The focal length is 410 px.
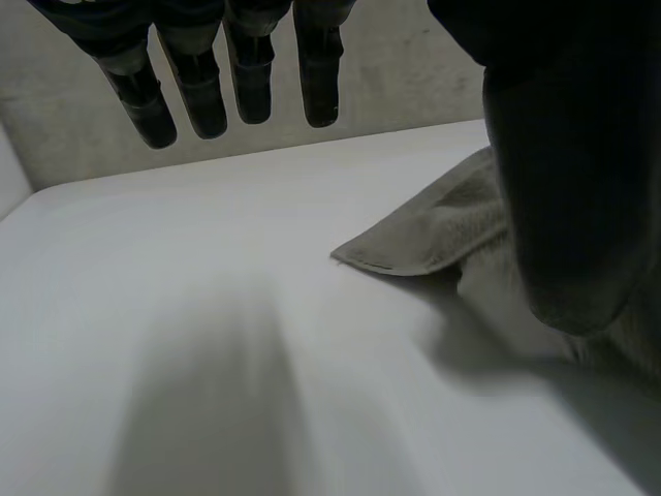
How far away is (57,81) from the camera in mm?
612

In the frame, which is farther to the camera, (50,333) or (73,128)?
(73,128)

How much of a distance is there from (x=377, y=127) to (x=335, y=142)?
9.1 centimetres

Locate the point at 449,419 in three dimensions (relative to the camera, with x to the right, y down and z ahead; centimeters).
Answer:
(6.9, 9.7, 23.4)

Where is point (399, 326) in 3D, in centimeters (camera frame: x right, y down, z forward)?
(5.1, 5.6, 30.3)

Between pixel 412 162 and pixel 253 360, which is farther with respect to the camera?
pixel 412 162

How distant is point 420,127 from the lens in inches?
31.31

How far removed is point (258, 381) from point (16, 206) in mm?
557

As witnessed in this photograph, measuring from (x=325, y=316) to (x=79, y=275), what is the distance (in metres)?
0.265

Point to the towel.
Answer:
[434,233]

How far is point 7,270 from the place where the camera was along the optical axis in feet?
1.404

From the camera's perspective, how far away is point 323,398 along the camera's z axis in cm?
25.2

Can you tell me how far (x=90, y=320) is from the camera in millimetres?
341

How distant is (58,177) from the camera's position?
2.199 feet

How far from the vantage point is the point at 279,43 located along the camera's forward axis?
2.187 ft

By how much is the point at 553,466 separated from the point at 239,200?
0.444 metres

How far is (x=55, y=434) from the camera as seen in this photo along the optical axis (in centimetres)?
24.9

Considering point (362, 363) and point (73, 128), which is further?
point (73, 128)
